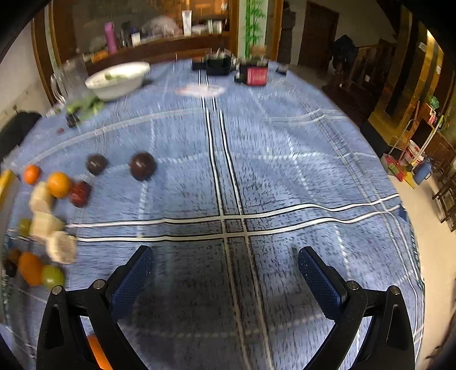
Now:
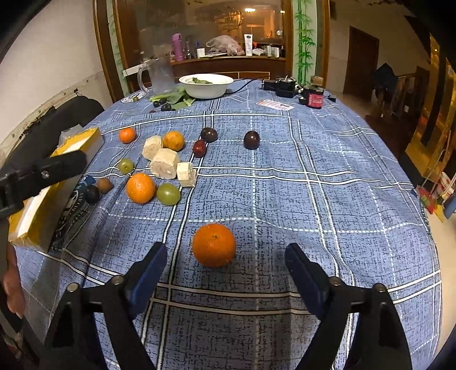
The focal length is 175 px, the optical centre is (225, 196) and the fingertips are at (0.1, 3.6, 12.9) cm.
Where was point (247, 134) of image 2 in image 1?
[132, 160]
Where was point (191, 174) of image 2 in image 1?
[65, 249]
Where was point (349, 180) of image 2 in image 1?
[302, 223]
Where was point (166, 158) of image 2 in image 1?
[39, 227]
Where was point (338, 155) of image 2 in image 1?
[287, 164]
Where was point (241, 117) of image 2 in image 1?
[140, 124]
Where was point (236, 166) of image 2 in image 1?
[117, 220]
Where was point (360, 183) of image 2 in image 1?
[321, 228]
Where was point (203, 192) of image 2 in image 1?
[80, 274]
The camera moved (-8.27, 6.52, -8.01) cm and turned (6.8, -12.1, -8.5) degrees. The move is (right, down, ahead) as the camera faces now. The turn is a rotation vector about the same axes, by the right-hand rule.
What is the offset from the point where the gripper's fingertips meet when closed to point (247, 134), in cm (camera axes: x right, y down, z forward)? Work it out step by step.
Match in image 1: (132, 160)
Lens distortion: too large to triangulate
Estimated depth: about 24.4 cm
Right of the camera: about 3.2 cm
Down from the camera: about -9.0 cm
From the fingertips = (right, down, depth) - fingertips = (3.2, -9.0, 24.4) - (0.1, 3.6, 12.9) = (3.1, -12.6, 11.5) cm
Between the fingers? no
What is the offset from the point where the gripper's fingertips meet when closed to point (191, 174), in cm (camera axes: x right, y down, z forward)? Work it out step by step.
Match in image 1: (65, 249)
Lens distortion: too large to triangulate
Estimated depth: about 20.1 cm
Right of the camera = (x - centre x) * depth / focal length = (191 - 225) * 20.1 / 175 = -3.9 cm
Down from the camera = (y - centre y) * depth / focal length = (174 - 196) * 20.1 / 175 = -2.5 cm
From the fingertips = (right, down, depth) - fingertips = (-3.9, -2.5, 20.1) - (0.1, 3.6, 12.9) = (-4.0, -6.1, 7.2) cm
Between the fingers? no
